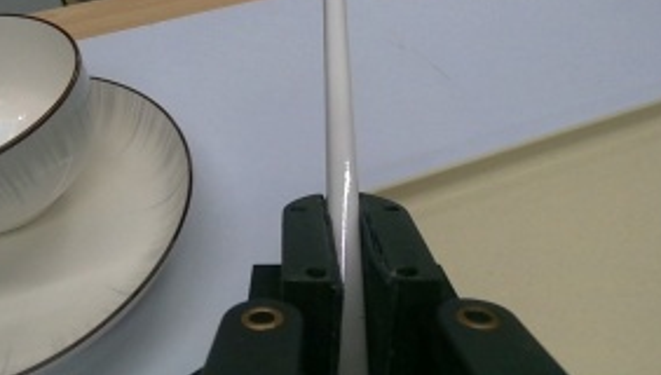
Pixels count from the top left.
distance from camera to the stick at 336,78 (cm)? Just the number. 14
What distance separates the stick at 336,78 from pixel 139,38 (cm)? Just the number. 26
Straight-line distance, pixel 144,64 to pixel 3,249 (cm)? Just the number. 15
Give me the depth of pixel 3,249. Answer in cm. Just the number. 22
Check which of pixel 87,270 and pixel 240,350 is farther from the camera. pixel 87,270
